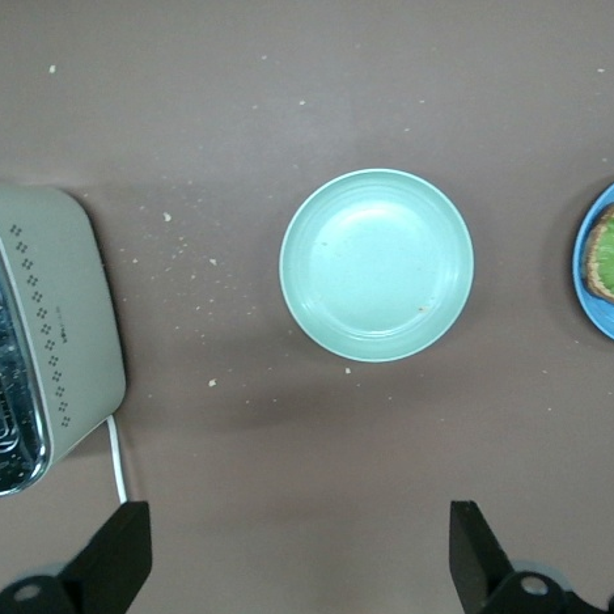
Carrying the toaster seen at (x=17, y=360) to the blue plate seen at (x=377, y=248) means a horizontal move to the right in the frame.
The answer for where the blue plate seen at (x=377, y=248) is vertically in the image relative to the toaster seen at (x=17, y=360) is up.
